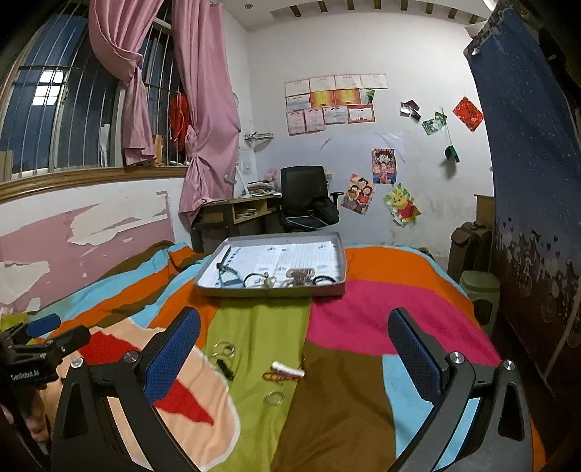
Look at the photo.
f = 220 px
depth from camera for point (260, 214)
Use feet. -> 5.8 feet
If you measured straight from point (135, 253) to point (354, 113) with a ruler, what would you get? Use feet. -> 7.4 feet
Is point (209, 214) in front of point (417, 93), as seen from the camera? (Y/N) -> Y
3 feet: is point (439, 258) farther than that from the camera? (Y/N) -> Y
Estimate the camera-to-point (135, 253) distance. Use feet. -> 3.3 feet
